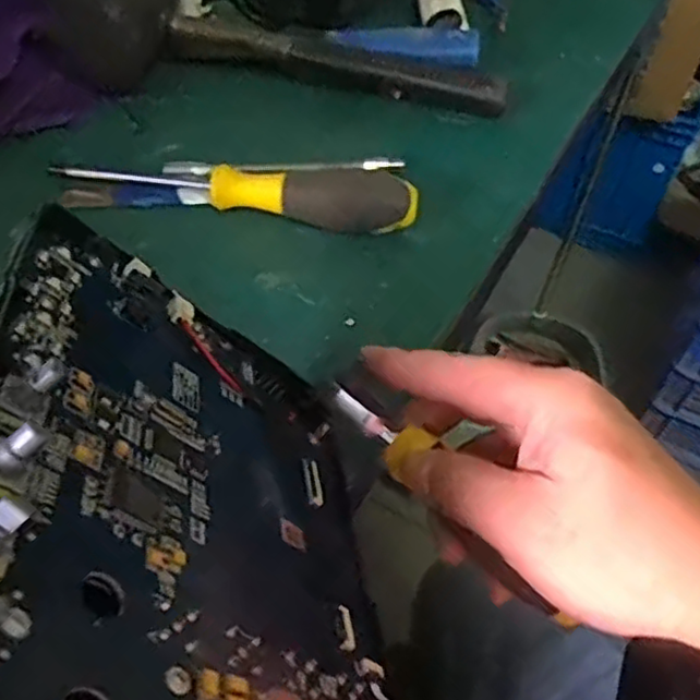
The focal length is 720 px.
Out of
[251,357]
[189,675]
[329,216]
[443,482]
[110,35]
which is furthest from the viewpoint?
[110,35]

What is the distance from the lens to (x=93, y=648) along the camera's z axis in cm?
14.5

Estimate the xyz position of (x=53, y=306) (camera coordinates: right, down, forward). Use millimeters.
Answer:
(-86, -12, 210)

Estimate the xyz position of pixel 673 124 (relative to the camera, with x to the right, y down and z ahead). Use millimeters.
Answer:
(617, -430, 1380)

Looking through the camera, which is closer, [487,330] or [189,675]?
[189,675]

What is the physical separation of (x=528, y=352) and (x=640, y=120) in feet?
1.60

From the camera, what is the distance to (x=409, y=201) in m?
0.39

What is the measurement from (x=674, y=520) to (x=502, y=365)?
6.9 centimetres

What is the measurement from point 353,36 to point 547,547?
1.273 ft

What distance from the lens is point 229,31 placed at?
47.1cm

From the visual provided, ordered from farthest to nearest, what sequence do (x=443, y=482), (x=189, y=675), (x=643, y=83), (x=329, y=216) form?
(x=643, y=83) > (x=329, y=216) > (x=443, y=482) > (x=189, y=675)

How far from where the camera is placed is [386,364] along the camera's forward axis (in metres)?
0.26

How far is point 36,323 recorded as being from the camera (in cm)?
19.8

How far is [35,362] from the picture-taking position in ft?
0.61

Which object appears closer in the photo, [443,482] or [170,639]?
[170,639]

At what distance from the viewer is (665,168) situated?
4.696 ft

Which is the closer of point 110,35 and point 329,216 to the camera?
point 329,216

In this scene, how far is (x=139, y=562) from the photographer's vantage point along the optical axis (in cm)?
16.9

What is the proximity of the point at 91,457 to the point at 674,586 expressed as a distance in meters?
0.16

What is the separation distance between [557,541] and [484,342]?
1.25 meters

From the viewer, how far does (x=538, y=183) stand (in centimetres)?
44.6

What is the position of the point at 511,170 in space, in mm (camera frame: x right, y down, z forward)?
(102, -113, 455)
